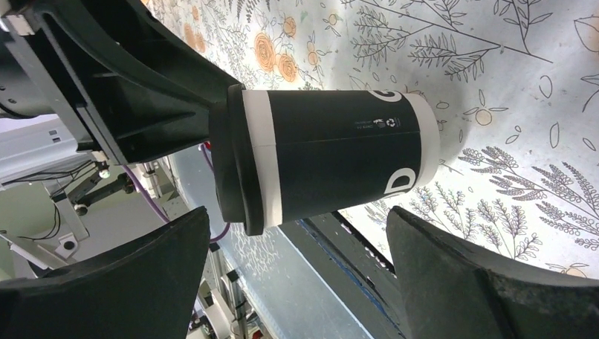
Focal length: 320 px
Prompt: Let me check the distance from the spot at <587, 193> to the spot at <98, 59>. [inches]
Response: 9.9

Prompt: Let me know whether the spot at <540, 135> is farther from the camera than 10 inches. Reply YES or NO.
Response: NO.

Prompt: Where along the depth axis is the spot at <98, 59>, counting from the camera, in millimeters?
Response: 161

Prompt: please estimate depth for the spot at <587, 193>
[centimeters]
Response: 15.5

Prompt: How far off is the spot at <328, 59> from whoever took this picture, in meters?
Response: 0.266

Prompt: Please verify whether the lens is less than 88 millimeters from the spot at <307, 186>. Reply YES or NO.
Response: NO.

